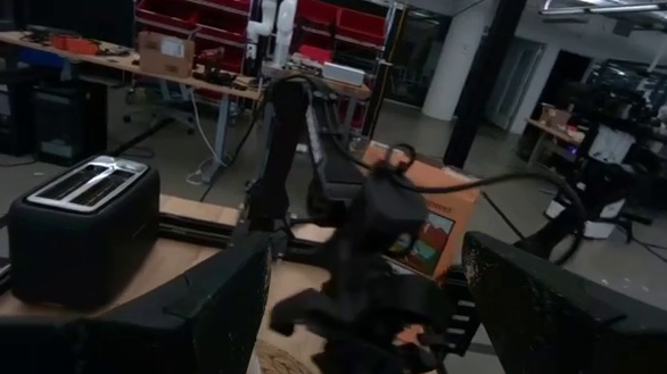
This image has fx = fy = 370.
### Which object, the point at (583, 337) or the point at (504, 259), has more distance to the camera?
point at (504, 259)

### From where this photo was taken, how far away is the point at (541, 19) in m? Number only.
4.86

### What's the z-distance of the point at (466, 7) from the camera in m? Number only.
5.07

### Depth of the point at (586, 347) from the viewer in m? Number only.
0.06

